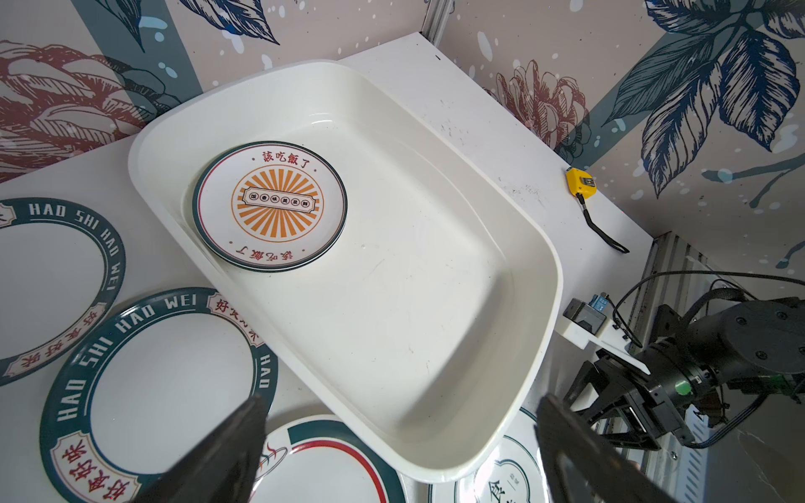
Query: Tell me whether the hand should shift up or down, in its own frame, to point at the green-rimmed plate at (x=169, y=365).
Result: down
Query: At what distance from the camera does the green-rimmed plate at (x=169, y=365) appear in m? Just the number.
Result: 0.280
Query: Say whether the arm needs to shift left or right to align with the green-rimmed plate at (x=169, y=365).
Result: left
